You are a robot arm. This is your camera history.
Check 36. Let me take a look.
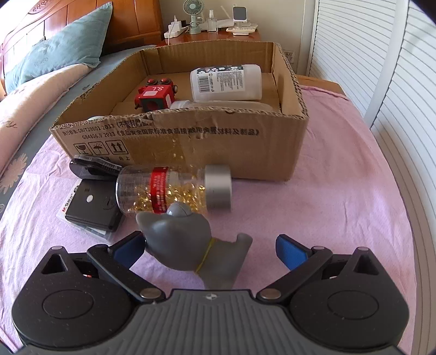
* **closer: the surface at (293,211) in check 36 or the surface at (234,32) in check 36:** The surface at (293,211) in check 36
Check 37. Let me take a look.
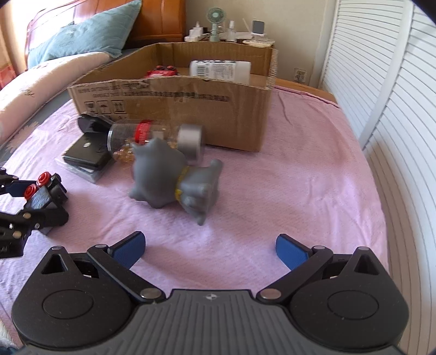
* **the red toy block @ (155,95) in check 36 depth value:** 0.22 metres
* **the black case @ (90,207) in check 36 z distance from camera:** 0.17 metres
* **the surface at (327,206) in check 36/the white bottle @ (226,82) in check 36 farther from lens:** The white bottle @ (226,82) in check 36
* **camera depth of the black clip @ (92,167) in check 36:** 0.18 metres
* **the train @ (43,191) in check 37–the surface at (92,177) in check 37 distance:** 0.06 metres
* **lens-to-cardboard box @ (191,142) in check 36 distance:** 0.16 metres
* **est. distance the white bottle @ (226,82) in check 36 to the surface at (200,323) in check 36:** 0.23 metres
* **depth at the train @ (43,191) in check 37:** 0.15 metres
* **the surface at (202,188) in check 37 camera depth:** 0.14 metres
